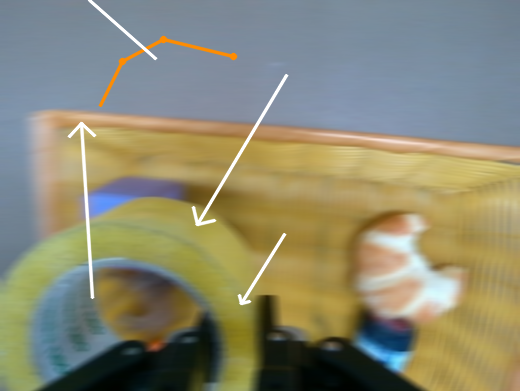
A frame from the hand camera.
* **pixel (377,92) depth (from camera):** 274 millimetres.
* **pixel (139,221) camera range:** 114 millimetres.
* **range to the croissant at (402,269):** 254 millimetres.
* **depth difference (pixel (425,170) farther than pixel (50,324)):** 113 millimetres.
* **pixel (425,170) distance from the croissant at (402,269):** 81 millimetres.
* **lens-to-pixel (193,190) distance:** 303 millimetres.
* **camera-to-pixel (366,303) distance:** 271 millimetres.
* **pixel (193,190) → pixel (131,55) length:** 139 millimetres.
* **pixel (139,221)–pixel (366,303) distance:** 224 millimetres.
